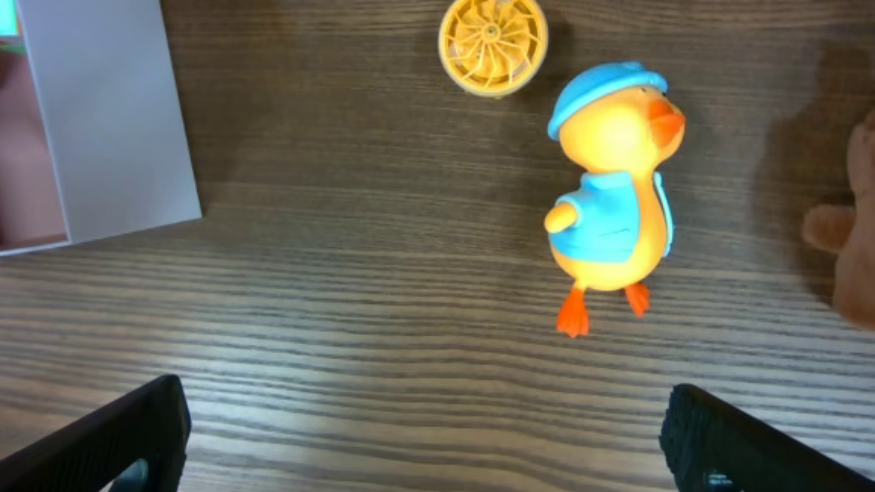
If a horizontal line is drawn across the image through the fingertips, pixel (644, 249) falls above it.
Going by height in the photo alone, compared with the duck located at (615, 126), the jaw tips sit lower.
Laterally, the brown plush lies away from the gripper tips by 7.3 inches right.
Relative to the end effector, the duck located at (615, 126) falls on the right.
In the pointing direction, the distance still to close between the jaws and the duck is 5.2 inches.
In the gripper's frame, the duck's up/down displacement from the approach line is 0.9 inches up.
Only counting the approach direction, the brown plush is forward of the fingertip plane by 4.6 inches.
